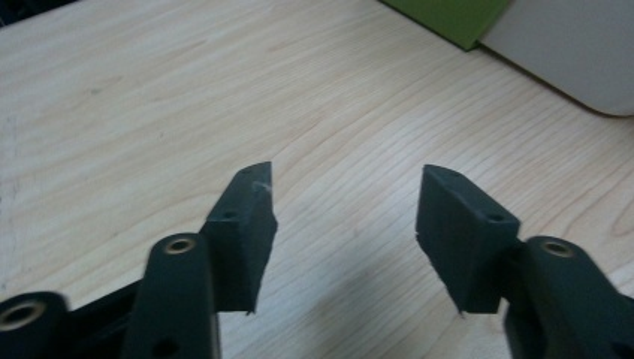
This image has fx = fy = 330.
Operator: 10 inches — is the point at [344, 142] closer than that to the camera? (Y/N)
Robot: Y
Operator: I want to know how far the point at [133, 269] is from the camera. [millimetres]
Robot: 153 millimetres
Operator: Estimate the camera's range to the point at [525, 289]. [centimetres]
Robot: 6.7 centimetres
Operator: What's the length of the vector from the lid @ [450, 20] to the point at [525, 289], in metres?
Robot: 0.196 metres
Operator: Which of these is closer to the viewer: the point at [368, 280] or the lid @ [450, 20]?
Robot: The point at [368, 280]
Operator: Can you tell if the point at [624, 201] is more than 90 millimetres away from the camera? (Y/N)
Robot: Y
